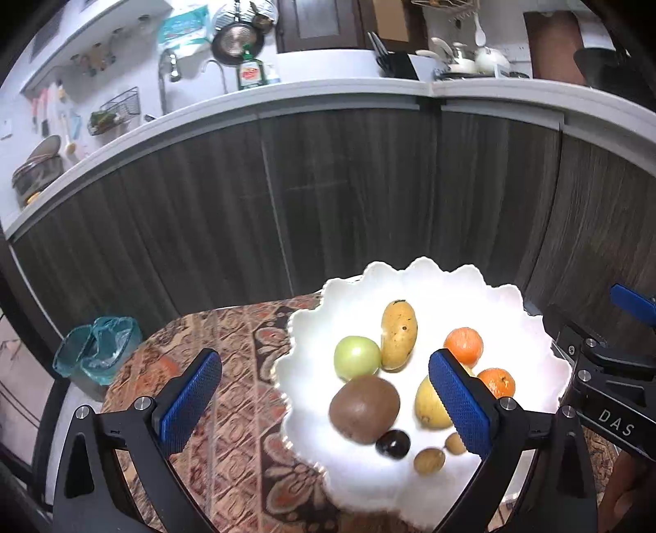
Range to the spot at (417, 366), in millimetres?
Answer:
~251 millimetres
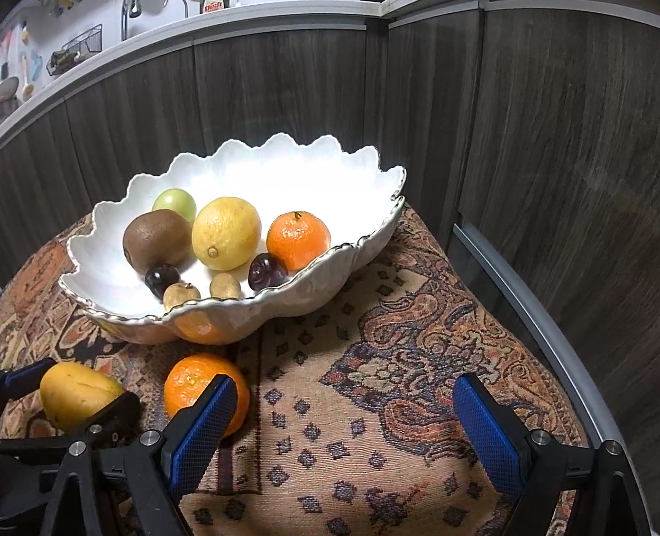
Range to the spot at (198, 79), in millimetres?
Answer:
~526 millimetres
